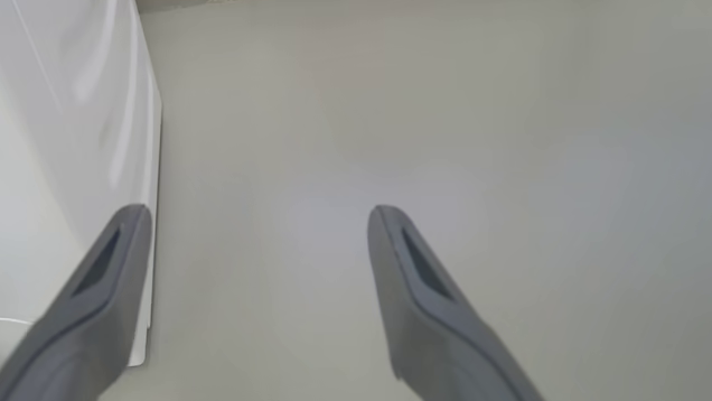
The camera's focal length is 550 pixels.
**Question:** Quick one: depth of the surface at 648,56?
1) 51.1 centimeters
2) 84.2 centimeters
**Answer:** 2) 84.2 centimeters

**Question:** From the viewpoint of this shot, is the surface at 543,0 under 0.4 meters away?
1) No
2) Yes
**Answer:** 1) No

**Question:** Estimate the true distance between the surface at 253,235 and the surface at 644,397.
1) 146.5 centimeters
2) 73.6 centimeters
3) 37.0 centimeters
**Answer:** 3) 37.0 centimeters

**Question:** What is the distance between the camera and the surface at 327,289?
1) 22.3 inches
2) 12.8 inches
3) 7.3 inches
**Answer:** 1) 22.3 inches

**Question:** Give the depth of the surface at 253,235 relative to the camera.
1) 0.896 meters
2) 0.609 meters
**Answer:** 2) 0.609 meters

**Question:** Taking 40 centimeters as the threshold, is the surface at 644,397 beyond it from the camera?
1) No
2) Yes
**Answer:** 2) Yes

